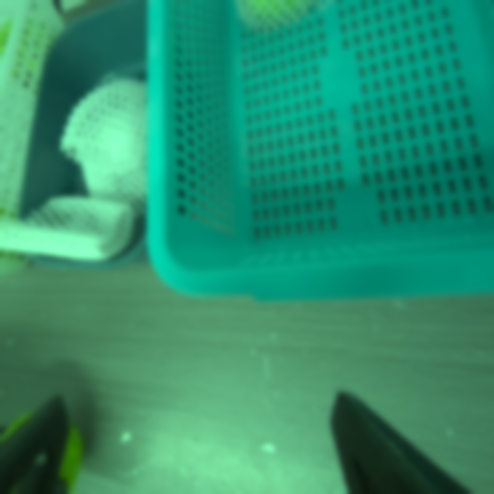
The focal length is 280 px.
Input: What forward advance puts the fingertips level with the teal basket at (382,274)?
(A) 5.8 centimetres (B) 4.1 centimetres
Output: B
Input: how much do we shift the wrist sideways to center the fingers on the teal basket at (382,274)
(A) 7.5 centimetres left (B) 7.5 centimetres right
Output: B
